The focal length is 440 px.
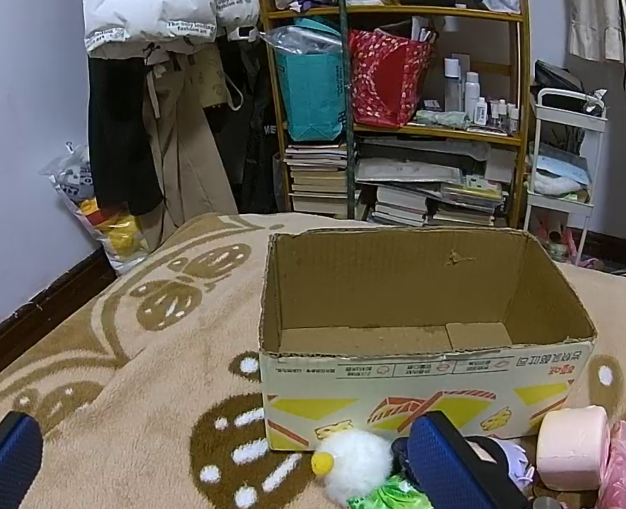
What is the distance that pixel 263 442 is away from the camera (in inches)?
12.71

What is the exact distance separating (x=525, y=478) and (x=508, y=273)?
0.202 metres

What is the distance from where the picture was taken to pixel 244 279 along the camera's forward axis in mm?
527

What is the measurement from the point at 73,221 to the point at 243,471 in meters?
1.192

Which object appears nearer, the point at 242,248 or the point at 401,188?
the point at 242,248

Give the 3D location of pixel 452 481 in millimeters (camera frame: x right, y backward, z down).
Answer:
(33, -83, 48)

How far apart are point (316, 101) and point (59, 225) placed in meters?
0.850

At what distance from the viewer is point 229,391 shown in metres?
0.366

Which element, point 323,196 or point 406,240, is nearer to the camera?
point 406,240

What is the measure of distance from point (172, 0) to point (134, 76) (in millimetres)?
293

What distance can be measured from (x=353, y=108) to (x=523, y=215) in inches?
21.60

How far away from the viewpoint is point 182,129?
45.09 inches

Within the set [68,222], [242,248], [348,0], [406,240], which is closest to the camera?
[406,240]

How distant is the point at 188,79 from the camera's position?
109.8 centimetres

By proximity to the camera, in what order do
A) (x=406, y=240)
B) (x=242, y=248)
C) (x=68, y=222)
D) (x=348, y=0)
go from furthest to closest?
(x=68, y=222)
(x=348, y=0)
(x=242, y=248)
(x=406, y=240)

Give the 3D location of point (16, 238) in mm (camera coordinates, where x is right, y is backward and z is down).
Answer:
(-842, -1044, -61)

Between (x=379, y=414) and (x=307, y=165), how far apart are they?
0.989m

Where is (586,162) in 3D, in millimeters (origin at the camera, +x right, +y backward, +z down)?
(821, -1081, -280)

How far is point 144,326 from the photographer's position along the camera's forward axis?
0.471 meters

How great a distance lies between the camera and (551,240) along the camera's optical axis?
1.230m

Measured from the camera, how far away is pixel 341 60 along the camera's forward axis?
3.375ft

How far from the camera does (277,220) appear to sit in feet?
2.229

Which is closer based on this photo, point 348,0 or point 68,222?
point 348,0
